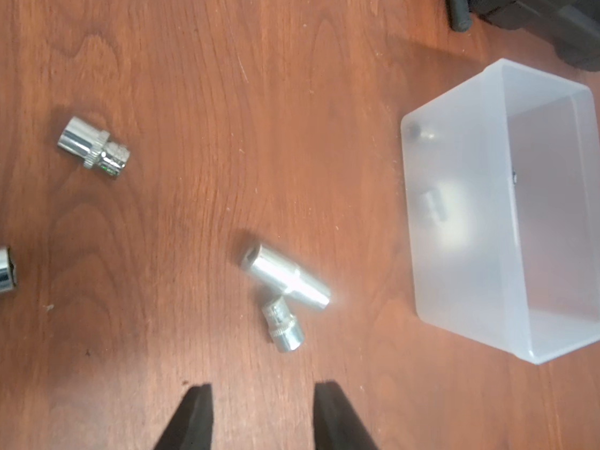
### What's the horizontal offset of the long socket located at (286, 276) from the tool tip in this view?
0.9 cm right.

### From the wrist camera, does the lone socket located at (93, 150) show up left or right of the gripper?
A: left
B: right
A

### Give the depth of the lone socket located at (93, 150) relative to the camera.
A: 40.3 cm
B: 14.5 cm
C: 8.7 cm
D: 24.2 cm
B

### If the gripper moves 18 cm in the direction it points, is it still short of the long socket located at (286, 276), or not?
A: Yes
B: No
B

